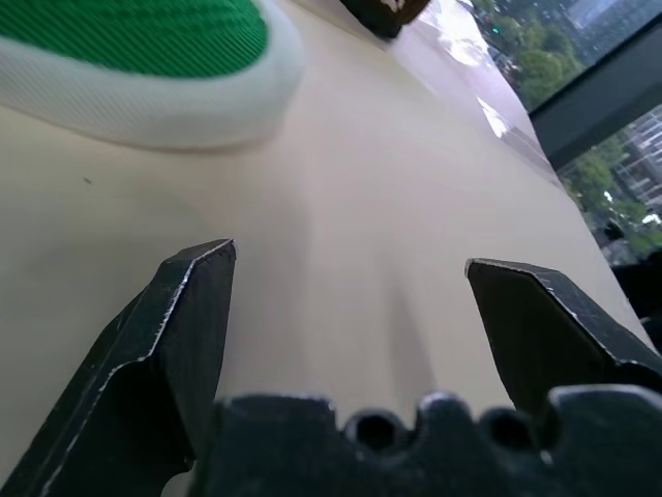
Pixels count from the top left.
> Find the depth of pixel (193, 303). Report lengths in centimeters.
about 7.1 cm
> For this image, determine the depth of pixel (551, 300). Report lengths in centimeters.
about 7.0 cm
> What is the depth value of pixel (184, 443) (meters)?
about 0.066 m
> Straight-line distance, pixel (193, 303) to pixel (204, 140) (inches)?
about 2.9 in
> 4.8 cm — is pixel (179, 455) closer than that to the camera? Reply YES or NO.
NO
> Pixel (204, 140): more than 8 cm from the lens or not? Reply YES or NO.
YES
